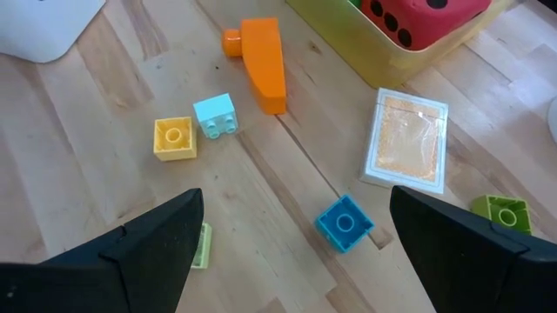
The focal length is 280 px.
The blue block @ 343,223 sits 12.1 cm from the gripper's fingertips.
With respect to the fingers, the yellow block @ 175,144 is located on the left.
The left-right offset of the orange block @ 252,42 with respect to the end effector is 3.4 cm to the left.
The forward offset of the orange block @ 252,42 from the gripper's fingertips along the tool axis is 19.3 cm.
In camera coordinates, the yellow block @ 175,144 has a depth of 23.9 cm.
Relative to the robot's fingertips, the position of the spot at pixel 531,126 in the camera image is higher.
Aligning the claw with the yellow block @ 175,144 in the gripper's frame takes 9.7 cm to the left and 2.1 cm down.
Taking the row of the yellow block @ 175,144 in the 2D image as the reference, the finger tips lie below it.
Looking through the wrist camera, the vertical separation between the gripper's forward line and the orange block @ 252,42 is 6.1 cm up.
